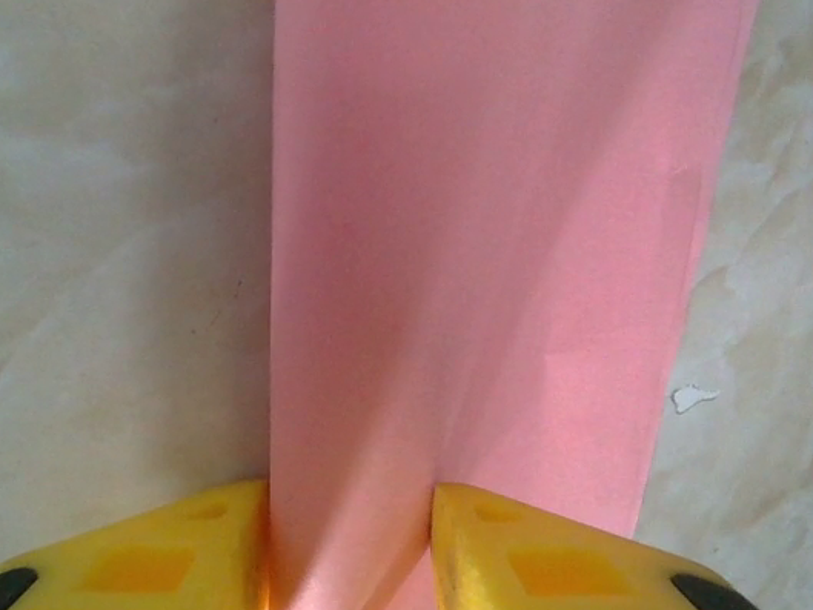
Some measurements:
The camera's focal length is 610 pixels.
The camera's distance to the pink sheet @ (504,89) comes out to 8.5 cm.
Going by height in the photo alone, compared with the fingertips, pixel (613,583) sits lower.
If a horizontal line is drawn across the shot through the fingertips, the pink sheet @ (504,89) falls above it.
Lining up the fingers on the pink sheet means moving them 2.1 cm right and 6.0 cm up.
